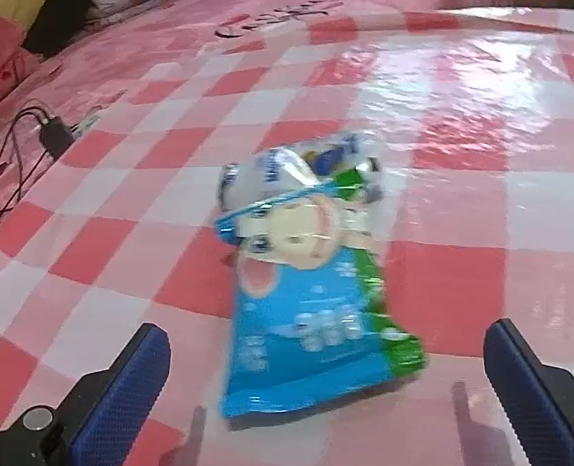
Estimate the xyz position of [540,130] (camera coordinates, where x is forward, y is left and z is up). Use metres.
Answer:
(0.226, -0.155, 0.062)

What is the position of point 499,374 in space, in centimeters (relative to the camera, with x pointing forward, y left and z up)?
(9.9, -5.5, -3.8)

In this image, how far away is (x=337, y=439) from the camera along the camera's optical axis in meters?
0.14

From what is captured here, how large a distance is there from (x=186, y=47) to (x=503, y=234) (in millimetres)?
927

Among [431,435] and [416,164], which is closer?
[431,435]

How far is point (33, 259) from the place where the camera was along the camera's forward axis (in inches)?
11.19

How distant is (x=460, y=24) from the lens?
371 mm

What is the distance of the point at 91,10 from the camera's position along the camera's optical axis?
1734 mm

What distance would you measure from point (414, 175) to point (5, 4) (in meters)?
2.37

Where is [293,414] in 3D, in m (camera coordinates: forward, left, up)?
(0.151, -0.001, -0.068)

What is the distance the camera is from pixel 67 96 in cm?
102.1

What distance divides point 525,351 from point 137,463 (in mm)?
149

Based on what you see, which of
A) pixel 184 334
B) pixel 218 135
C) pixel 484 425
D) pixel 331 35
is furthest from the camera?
pixel 331 35

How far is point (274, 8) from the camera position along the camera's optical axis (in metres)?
0.99

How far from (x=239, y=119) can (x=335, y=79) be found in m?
0.09

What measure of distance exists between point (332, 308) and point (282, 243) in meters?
0.04

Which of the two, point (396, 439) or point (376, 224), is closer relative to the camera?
point (396, 439)

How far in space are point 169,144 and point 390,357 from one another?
0.27 m

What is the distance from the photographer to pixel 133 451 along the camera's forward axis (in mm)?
155

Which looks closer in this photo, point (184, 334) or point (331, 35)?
point (184, 334)

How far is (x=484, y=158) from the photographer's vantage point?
223mm

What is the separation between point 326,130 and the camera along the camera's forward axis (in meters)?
0.29

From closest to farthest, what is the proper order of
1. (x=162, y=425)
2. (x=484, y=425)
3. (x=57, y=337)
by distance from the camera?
(x=484, y=425), (x=162, y=425), (x=57, y=337)
